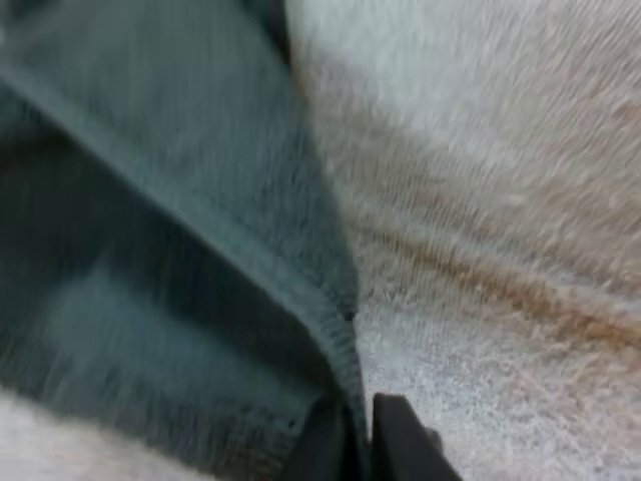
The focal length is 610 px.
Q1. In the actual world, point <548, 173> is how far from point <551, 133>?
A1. 1.6 centimeters

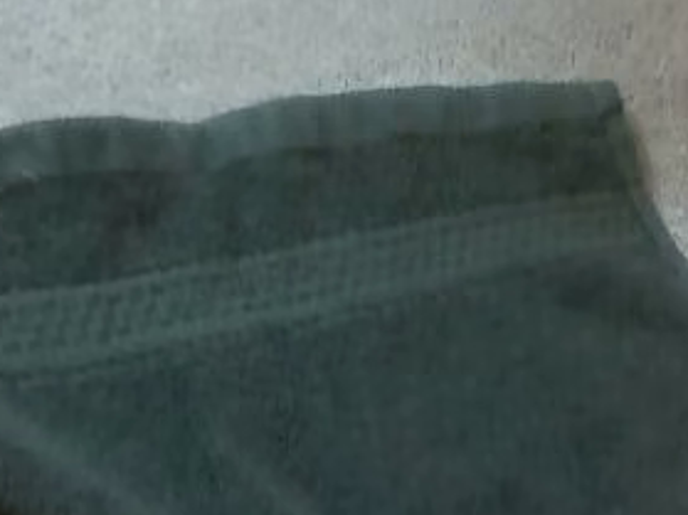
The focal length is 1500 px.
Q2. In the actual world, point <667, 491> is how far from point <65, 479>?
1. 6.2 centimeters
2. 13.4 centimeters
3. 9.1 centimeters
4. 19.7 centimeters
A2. 2. 13.4 centimeters

